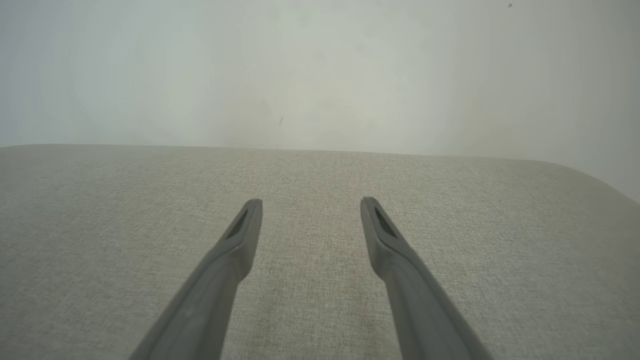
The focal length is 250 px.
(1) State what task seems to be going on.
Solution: No clear task; the gripper is open and empty
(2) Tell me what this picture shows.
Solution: Two grey gripper fingers reach out over a bare, textured greyish surface with a pale wall behind it.
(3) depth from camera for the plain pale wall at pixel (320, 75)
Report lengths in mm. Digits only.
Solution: 441
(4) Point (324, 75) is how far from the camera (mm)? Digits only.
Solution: 442
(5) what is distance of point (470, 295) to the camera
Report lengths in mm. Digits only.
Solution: 151
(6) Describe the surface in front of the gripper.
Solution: A plain, greyish-beige, fabric-like surface
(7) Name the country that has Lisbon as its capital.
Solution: Lisbon is the capital of Portugal.
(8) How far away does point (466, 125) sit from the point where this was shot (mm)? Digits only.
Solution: 460
